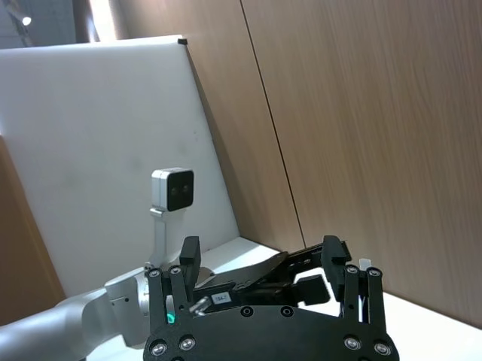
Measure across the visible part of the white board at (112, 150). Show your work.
Physical size ≈ 53.9 cm
Edge pixels: (20, 177), (206, 123)
Apparent size = √((206 - 20)² + (177 - 123)²) = 194 px
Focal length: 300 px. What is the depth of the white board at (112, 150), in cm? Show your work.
Distance = focal length · physical size / apparent size = 300 · 53.9 / 194 = 83.4 cm
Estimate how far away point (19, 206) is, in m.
0.746
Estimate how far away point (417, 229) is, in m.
0.437
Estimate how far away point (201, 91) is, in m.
0.959
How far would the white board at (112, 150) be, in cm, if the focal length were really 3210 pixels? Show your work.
Distance = focal length · physical size / apparent size = 3210 · 53.9 / 194 = 891.9 cm
